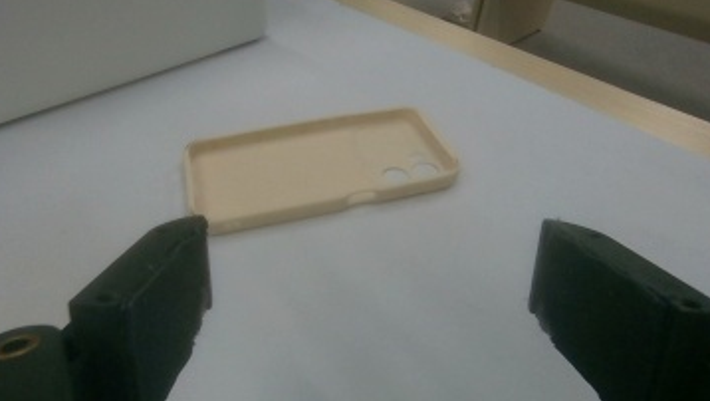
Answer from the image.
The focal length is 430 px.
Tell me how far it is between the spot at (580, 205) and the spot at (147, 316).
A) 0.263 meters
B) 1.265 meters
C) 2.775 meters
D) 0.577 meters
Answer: A
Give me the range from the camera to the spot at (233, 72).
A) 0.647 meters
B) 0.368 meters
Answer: B
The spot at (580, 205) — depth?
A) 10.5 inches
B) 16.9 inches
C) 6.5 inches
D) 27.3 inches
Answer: A
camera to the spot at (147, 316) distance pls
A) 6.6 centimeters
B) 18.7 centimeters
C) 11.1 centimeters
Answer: A
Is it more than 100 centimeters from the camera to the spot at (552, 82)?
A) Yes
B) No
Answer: B
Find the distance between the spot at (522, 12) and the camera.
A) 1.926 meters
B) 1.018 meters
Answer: A
